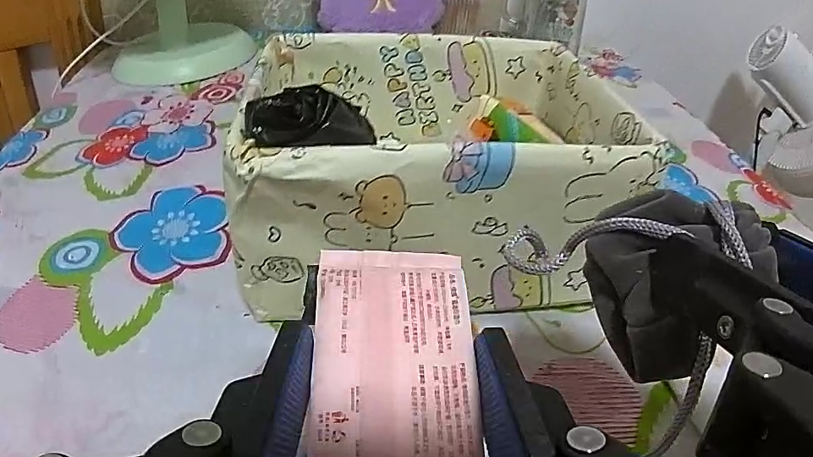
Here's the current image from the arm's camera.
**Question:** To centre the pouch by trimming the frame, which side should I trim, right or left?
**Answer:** left

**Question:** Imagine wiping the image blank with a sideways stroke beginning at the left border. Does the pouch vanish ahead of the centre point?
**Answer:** no

